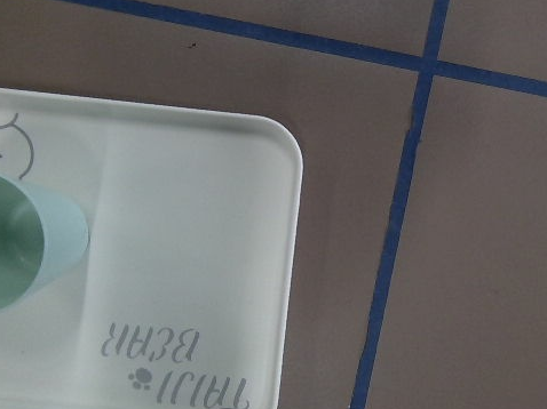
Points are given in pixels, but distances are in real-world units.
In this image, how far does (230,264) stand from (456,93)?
19.3 centimetres

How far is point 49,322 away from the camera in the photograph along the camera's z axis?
1.214 ft

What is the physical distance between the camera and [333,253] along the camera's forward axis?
1.185 feet

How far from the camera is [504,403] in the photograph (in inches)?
14.10

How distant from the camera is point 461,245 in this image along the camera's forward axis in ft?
1.17

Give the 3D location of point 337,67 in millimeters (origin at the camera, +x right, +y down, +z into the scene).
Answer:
(43, -93, 360)

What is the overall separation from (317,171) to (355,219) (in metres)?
0.04

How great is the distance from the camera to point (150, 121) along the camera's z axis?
1.195ft

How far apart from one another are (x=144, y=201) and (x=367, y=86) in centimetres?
17.1

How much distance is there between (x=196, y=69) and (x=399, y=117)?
0.14m

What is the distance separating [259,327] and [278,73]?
174mm

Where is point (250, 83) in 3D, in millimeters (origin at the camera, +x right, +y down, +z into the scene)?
(-16, -82, 363)

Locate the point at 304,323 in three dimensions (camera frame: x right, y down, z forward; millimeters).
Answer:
(22, 83, 363)

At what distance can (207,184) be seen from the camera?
1.194 ft

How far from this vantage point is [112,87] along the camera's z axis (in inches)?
14.43

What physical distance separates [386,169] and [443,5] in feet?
0.39

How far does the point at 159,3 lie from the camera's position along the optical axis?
1.196ft

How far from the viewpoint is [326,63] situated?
1.182 feet
